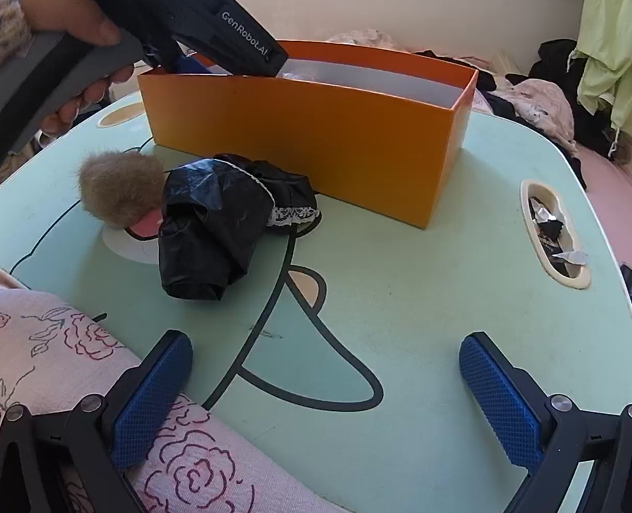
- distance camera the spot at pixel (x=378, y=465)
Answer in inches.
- 3.4 in
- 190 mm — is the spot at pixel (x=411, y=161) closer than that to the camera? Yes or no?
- Yes
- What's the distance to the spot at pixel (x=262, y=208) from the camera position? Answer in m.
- 0.128 m
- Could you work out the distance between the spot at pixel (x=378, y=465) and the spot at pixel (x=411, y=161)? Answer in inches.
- 5.0 in
